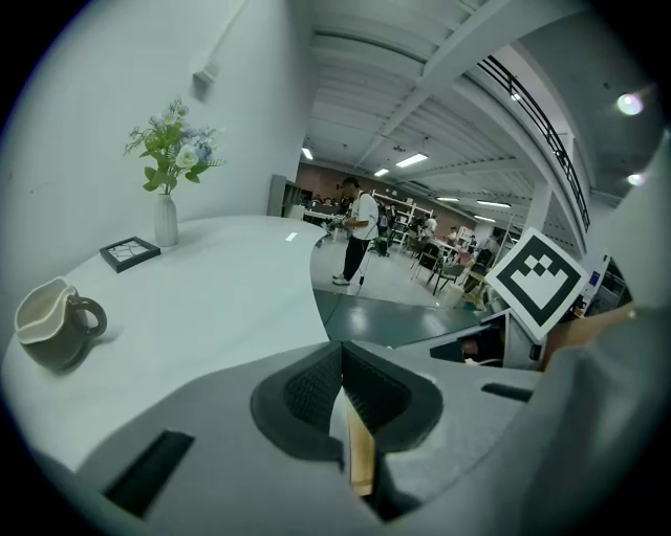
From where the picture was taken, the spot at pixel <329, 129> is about 232.4 centimeters away.
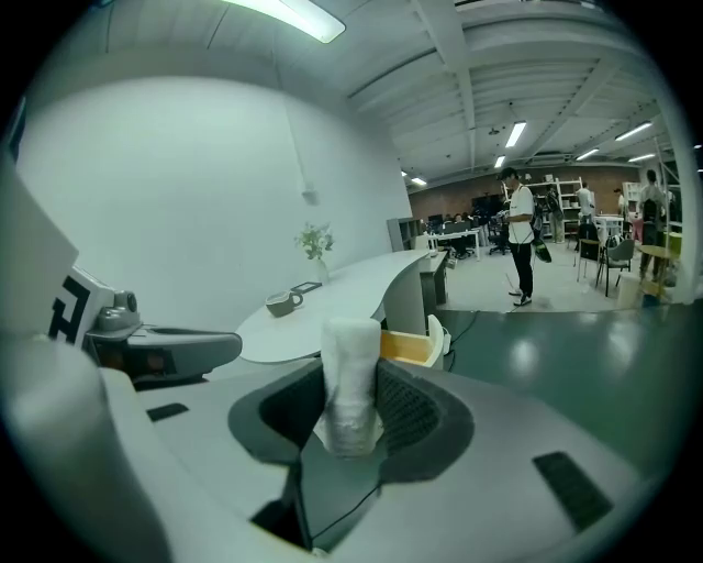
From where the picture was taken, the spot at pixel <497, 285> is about 175.2 centimeters away.
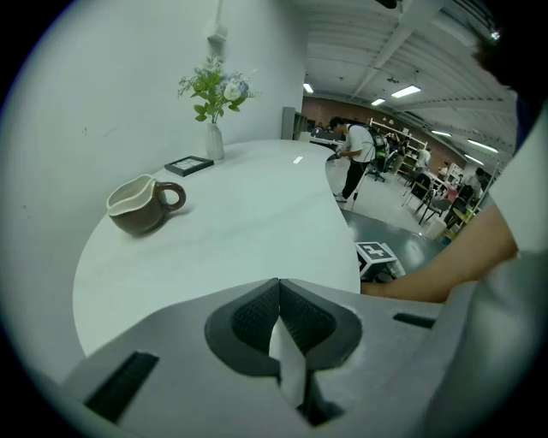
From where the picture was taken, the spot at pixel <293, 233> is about 18.3 centimeters away.
